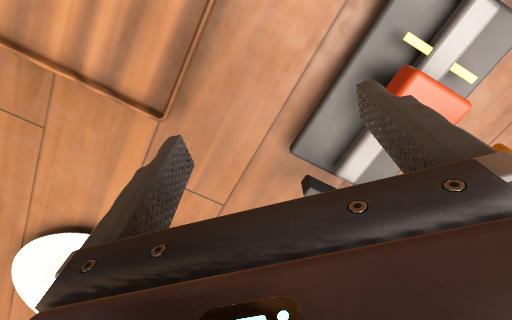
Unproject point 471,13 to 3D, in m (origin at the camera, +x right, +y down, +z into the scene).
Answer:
(0.194, -0.132, 0.264)

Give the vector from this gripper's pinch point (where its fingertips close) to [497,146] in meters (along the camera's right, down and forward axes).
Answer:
(0.211, 0.008, 0.082)

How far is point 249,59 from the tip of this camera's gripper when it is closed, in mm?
180

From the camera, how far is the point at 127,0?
12.03 inches

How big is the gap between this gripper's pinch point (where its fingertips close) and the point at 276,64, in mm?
179

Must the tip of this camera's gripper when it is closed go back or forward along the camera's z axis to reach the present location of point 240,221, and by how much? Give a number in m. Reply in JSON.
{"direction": "back", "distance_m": 0.109}

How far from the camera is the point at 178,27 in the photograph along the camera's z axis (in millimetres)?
317

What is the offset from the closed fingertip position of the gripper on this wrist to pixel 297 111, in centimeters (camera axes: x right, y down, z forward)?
(4.3, -4.0, 18.0)

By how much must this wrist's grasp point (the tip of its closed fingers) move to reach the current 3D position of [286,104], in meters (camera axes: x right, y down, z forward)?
(0.029, -0.048, 0.176)

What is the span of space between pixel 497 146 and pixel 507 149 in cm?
1.4

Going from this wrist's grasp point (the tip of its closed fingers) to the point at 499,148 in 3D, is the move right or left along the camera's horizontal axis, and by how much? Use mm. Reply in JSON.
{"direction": "right", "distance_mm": 209}

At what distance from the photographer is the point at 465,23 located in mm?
268

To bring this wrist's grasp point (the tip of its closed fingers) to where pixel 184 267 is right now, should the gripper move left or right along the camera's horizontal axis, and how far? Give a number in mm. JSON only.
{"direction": "left", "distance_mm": 25}

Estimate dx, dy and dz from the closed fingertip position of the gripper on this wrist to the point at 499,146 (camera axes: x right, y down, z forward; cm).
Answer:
(21.1, 0.8, 8.0)

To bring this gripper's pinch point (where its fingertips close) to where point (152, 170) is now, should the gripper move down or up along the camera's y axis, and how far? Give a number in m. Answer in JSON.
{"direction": "down", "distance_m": 0.026}

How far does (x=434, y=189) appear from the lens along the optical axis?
0.212ft

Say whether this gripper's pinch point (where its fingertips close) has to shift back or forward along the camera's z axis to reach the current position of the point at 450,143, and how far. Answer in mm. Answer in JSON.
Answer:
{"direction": "back", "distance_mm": 91}
